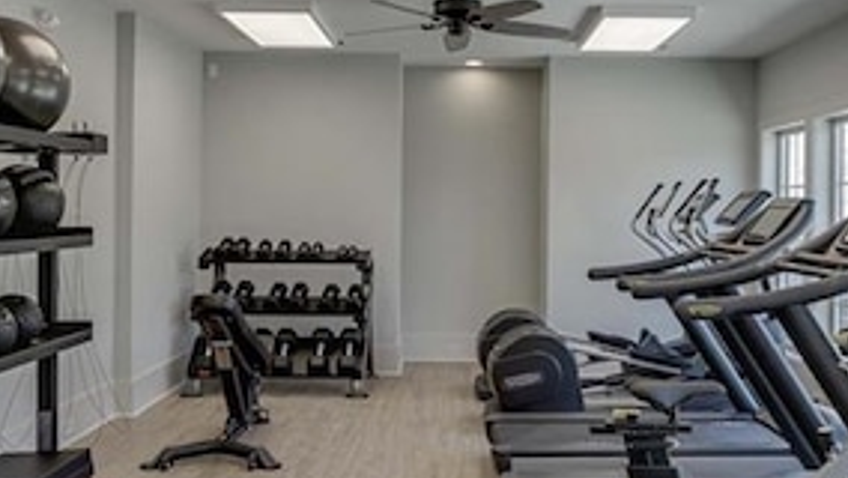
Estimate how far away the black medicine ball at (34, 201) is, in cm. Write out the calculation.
Opposite edges: (33, 165), (33, 236)
True size ~ 29.1 cm
Size in pixels = 236 - 165 = 71 px
Focal length ~ 960 px
Distance = focal length * true size / size in pixels = 960 * 29.1 / 71 = 393.5 cm
